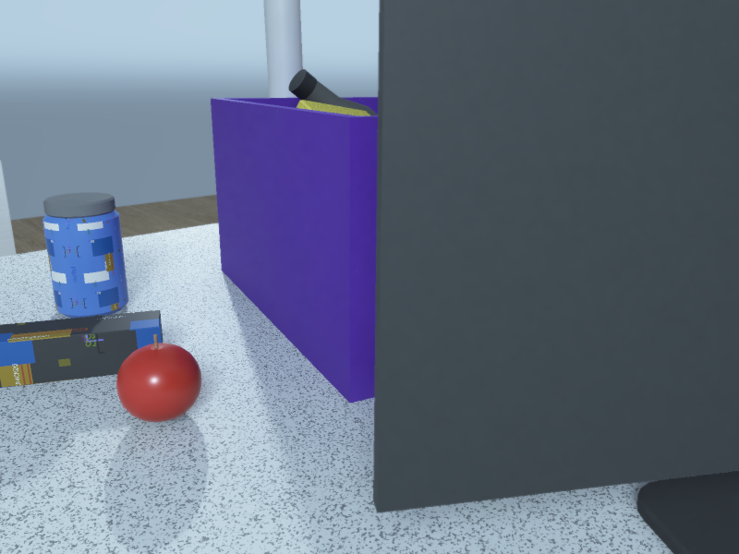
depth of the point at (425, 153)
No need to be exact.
216 mm
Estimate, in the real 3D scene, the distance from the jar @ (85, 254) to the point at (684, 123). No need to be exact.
581 mm
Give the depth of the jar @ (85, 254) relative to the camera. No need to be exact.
648 mm
